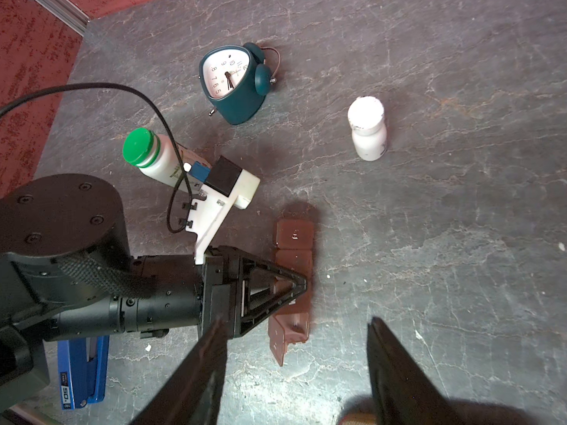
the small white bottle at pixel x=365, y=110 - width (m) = 0.031
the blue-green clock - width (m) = 0.090
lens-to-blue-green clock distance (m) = 0.338
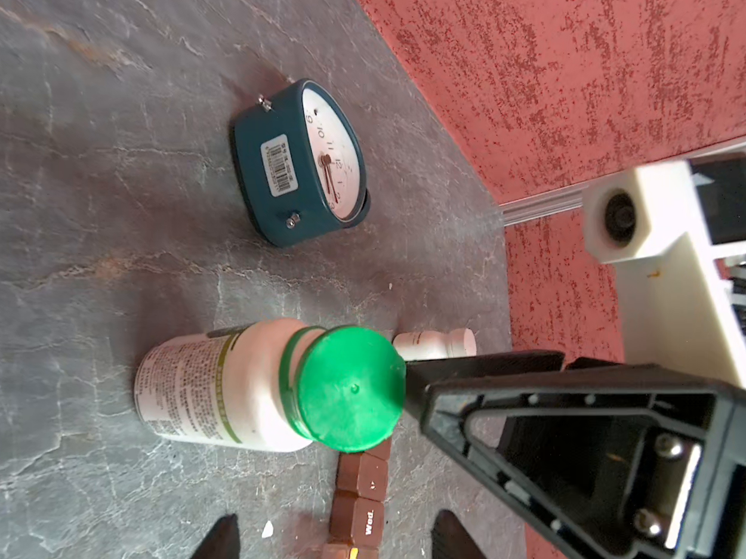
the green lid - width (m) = 0.039
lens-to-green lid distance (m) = 0.135
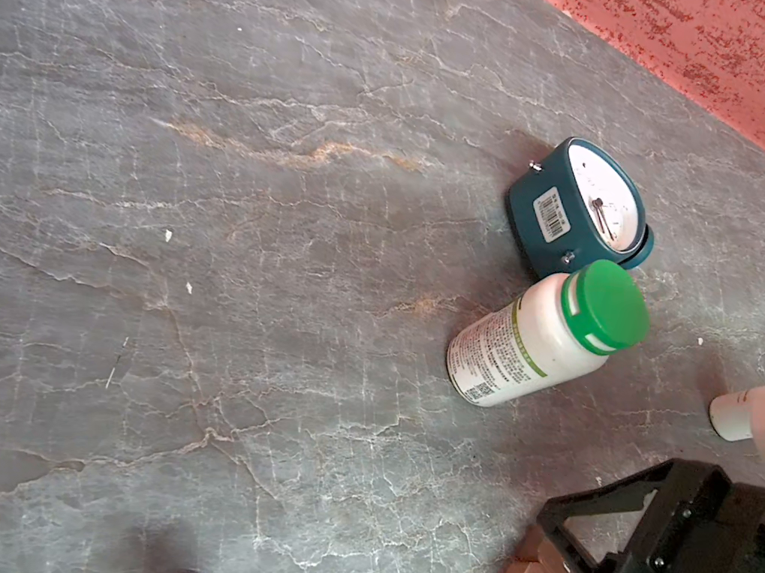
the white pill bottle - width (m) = 0.046
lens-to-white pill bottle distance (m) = 0.234
